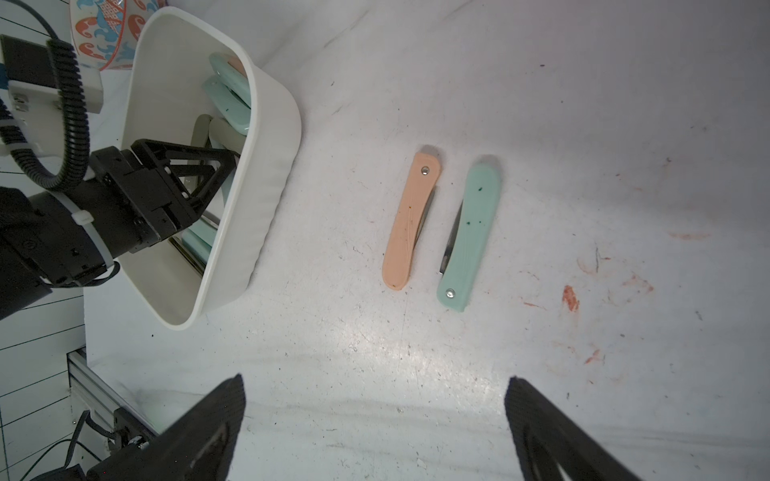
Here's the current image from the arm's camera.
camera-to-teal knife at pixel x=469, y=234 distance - 18 cm.
